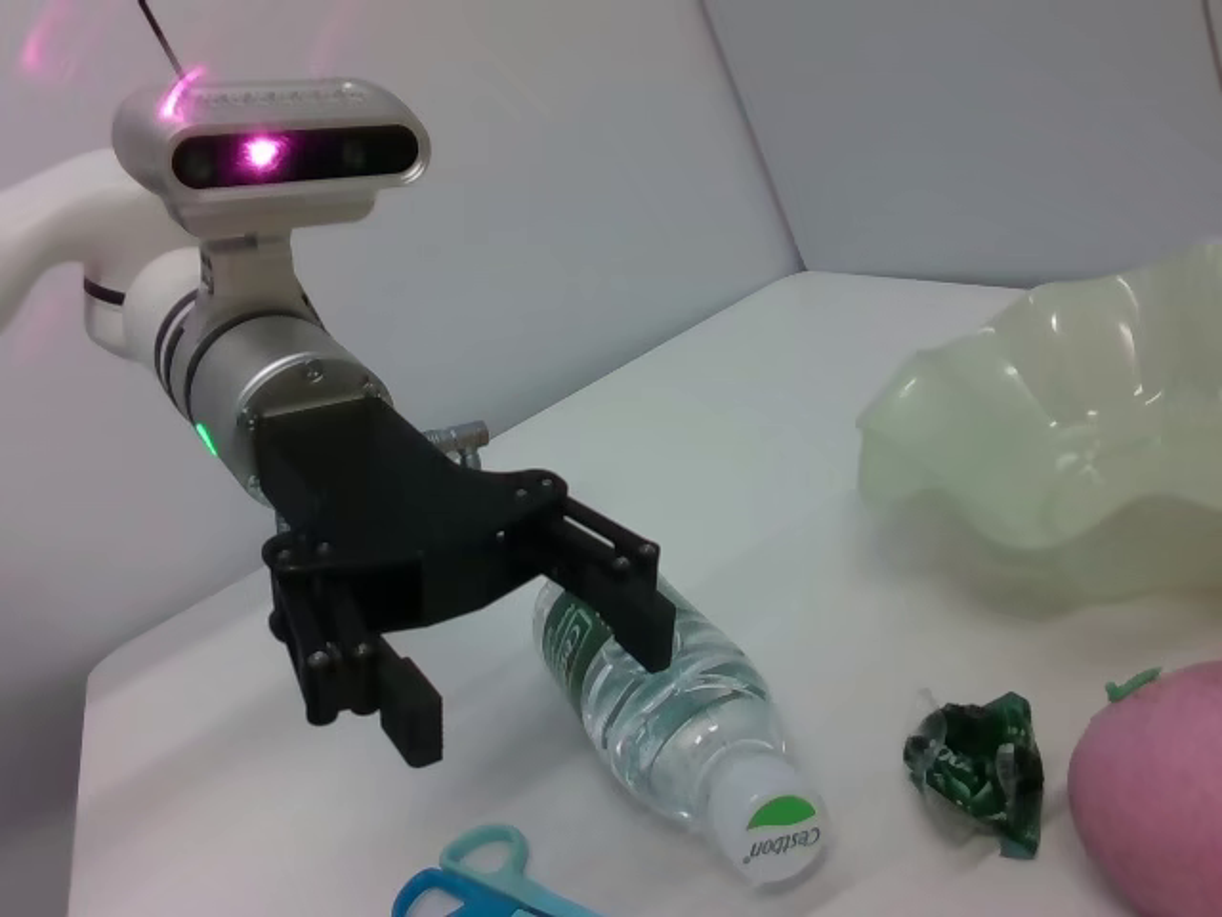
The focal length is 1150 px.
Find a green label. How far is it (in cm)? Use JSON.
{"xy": [575, 631], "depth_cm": 42.1}
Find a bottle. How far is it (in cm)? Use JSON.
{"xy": [690, 736], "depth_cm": 35.1}
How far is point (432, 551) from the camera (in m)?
0.300
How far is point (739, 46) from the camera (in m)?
0.833
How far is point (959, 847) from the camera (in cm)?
33.5
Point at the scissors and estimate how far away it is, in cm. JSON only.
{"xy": [478, 887], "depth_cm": 39.3}
